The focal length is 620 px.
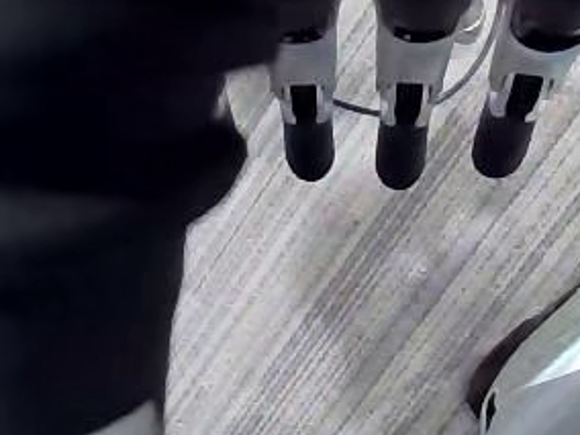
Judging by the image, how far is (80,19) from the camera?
5.2 cm

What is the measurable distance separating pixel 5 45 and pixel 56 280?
0.022m

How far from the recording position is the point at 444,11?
0.128 m

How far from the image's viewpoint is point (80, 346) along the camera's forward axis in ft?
0.212

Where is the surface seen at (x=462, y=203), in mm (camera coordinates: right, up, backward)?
(156, 12, -566)

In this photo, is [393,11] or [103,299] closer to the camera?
[103,299]

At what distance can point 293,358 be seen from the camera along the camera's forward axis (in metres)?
0.591

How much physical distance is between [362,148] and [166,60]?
0.549m

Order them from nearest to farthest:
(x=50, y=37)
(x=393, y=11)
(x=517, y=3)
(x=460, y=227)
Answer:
1. (x=50, y=37)
2. (x=517, y=3)
3. (x=393, y=11)
4. (x=460, y=227)

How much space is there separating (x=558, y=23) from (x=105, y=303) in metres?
0.092

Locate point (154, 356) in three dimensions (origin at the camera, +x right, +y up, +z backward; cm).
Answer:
(-1.6, -1.6, -7.2)

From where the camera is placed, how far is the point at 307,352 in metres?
0.587

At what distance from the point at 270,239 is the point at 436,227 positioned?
16.0 centimetres

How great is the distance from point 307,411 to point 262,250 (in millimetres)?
164

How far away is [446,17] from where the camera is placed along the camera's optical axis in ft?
0.428

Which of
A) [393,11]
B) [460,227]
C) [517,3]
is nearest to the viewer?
[517,3]

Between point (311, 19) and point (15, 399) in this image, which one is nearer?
point (15, 399)

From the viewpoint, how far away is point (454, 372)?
0.545 meters

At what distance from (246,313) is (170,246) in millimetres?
554

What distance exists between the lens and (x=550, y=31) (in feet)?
0.384

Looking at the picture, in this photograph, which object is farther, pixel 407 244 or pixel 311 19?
pixel 407 244

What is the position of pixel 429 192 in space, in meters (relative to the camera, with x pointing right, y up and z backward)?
(0.129, 0.021, -0.575)

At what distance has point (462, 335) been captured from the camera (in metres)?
0.548
